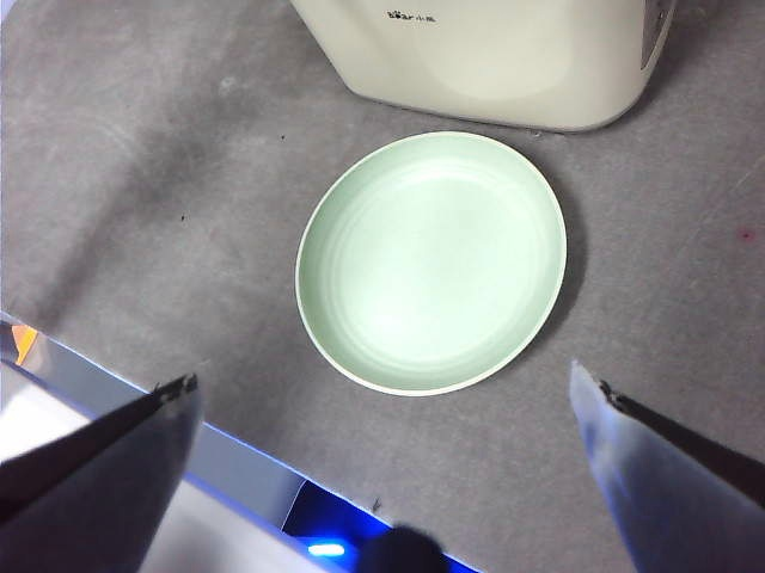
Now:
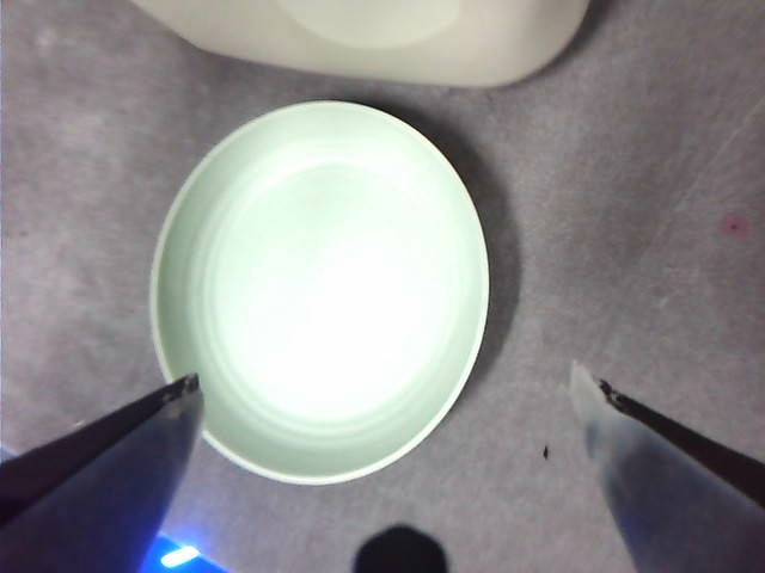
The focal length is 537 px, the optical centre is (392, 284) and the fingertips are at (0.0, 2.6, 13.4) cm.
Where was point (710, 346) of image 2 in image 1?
[727, 315]
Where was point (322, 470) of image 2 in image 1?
[415, 388]
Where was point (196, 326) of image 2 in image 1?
[324, 288]
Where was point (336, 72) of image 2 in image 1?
[457, 116]
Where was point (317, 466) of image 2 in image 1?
[412, 386]
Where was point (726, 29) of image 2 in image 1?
[742, 108]
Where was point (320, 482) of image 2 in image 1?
[414, 395]
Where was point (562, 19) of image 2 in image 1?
[632, 87]
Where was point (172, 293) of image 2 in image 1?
[310, 264]
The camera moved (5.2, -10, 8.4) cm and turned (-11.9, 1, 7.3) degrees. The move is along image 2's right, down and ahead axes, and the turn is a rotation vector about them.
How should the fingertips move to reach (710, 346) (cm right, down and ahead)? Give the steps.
In image 1: (727, 315)
Lens distortion: small
With the camera's turn undone = (727, 315) rotated by (11.9, -1, -7.3) degrees = (714, 161)
Parallax in y = 161 - 346 = -185 px
Pixels from centre = 161 - 284 = -123 px
Depth = (focal length · move down - pixels from centre · move ahead) / parallax = (537 · (-10) - (-123) · 8.4) / (-185) = (-5370 - (-1033.2)) / (-185) = -4336.8 / (-185) = 23.4 cm
Right of the camera = (x - centre x) · depth / focal length = (710 - 392) · 23.4 / 537 = 13.9 cm
Down from the camera = (y - centre y) · depth / focal length = (346 - 284) · 23.4 / 537 = 2.7 cm
Offset = (right, down, depth) - fingertips = (13.9, 2.7, 23.4) - (0.0, 2.6, 13.4) = (13.9, 0.1, 10.0) cm
Is that point where the fingertips would close? no
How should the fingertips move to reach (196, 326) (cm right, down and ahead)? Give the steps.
In image 1: (324, 288)
Lens distortion: small
With the camera's turn undone = (324, 288) rotated by (11.9, -1, -7.3) degrees = (307, 185)
Parallax in y = 185 - 326 = -141 px
Pixels from centre = 185 - 284 = -99 px
Depth = (focal length · move down - pixels from centre · move ahead) / parallax = (537 · (-10) - (-99) · 8.4) / (-141) = (-5370 - (-831.6)) / (-141) = -4538.4 / (-141) = 32.2 cm
Right of the camera = (x - centre x) · depth / focal length = (196 - 392) · 32.2 / 537 = -11.8 cm
Down from the camera = (y - centre y) · depth / focal length = (326 - 284) · 32.2 / 537 = 2.5 cm
Offset = (right, down, depth) - fingertips = (-11.8, 2.5, 32.2) - (0.0, 2.6, 13.4) = (-11.8, -0.1, 18.8) cm
Is that point where the fingertips would close? no
